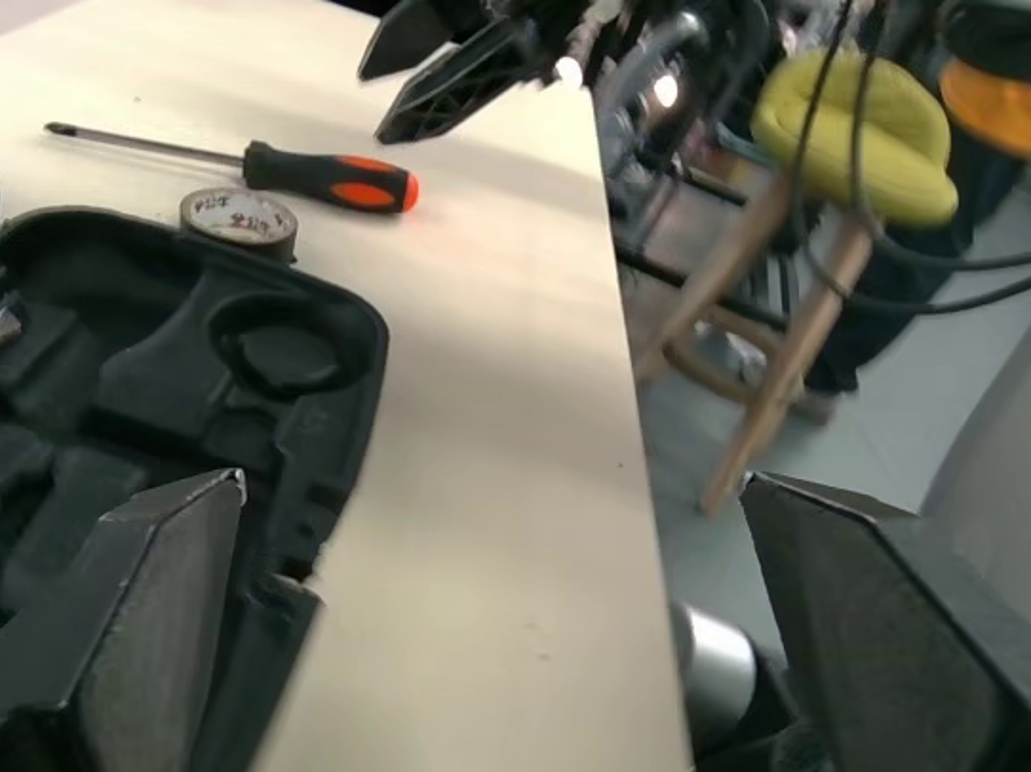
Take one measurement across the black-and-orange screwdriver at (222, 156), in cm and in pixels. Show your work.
Real span ≈ 17.4 cm
Edges: (50, 122), (418, 195)
Span in pixels = √((418 − 50)² + (195 − 122)²) = 375 px
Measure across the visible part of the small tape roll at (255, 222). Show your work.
Real span ≈ 5.0 cm
Edges: (185, 197), (296, 237)
Span in pixels = √((296 − 185)² + (237 − 197)²) = 118 px
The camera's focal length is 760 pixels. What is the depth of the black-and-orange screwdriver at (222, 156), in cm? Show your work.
Distance = focal length × real span ÷ span in pixels = 760 × 17.4 ÷ 375 = 35.3 cm
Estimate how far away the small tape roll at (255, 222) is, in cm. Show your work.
Distance = focal length × real span ÷ span in pixels = 760 × 5.0 ÷ 118 = 32.2 cm
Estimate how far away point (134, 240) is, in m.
0.275
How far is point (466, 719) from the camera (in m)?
0.196
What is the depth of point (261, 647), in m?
0.170
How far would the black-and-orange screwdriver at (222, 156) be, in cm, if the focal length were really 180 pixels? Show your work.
Distance = focal length × real span ÷ span in pixels = 180 × 17.4 ÷ 375 = 8.4 cm
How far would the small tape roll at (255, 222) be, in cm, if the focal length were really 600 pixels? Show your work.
Distance = focal length × real span ÷ span in pixels = 600 × 5.0 ÷ 118 = 25.4 cm
